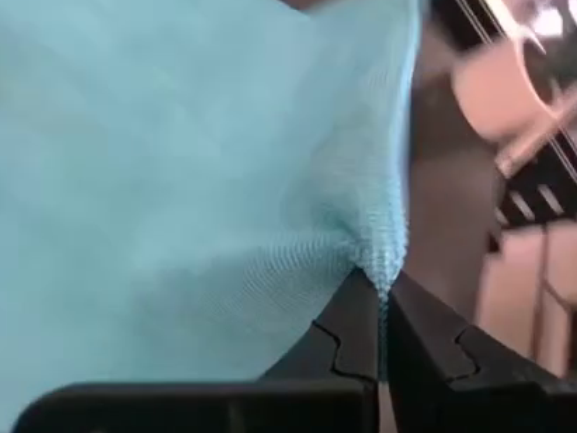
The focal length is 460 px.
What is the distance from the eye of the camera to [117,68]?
0.25m

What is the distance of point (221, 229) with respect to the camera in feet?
0.79

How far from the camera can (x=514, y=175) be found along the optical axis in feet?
2.02

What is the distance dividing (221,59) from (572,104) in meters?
0.39

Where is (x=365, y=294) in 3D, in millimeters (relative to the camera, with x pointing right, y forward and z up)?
(15, 87, -15)

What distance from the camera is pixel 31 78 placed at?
0.22 m

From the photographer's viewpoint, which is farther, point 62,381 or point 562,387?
point 62,381

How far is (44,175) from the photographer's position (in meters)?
0.21

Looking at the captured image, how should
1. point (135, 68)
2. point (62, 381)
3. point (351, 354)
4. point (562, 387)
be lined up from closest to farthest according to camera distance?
1. point (562, 387)
2. point (351, 354)
3. point (62, 381)
4. point (135, 68)

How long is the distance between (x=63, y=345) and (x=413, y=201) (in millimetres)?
274

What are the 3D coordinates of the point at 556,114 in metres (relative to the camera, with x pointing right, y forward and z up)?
(0.270, 0.428, 0.102)

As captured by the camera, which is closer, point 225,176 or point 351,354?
point 351,354

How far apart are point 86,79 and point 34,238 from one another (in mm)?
84

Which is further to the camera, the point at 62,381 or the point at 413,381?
the point at 62,381

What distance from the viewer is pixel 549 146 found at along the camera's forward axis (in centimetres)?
56.2

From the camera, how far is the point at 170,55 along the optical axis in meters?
0.27

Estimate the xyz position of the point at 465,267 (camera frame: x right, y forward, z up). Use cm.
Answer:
(16.2, 40.0, -4.7)

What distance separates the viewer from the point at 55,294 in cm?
20.3

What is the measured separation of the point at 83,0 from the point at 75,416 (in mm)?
262

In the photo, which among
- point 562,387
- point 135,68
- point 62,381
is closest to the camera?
point 562,387

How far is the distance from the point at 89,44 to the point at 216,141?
0.08 m

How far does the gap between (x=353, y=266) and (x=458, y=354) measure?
4.7 centimetres

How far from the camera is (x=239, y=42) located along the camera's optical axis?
30.2cm
